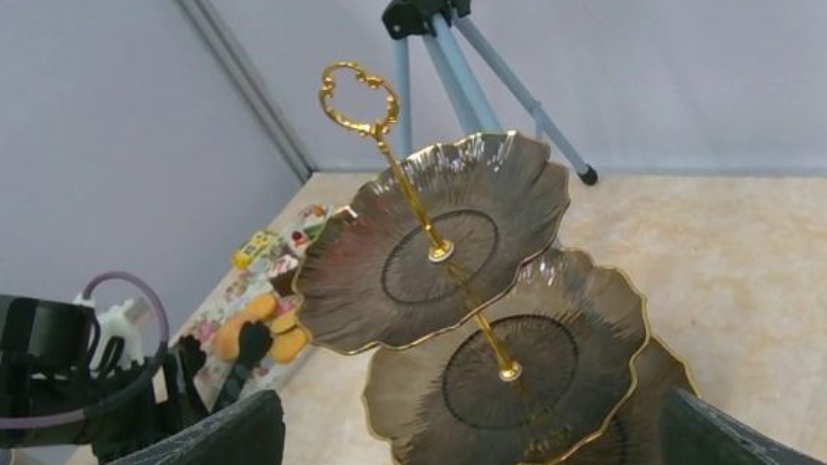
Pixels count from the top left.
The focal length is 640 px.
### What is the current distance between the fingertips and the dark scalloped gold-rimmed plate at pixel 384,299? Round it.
Approximately 22 centimeters.

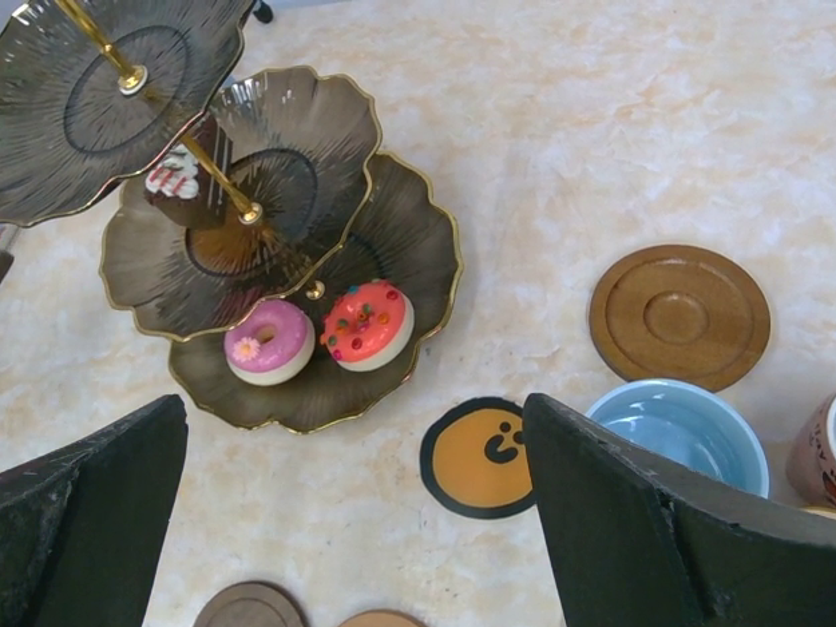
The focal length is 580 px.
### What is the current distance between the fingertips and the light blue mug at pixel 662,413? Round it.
Approximately 26 centimeters.

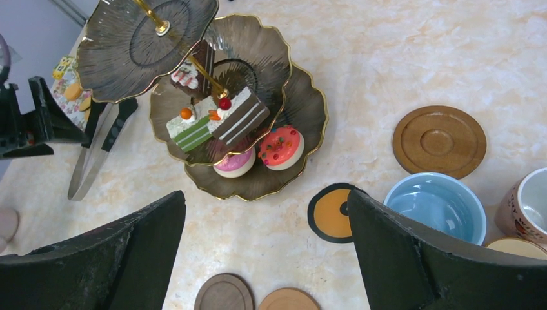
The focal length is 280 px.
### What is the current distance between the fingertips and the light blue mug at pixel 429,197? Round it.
Approximately 27 centimeters.

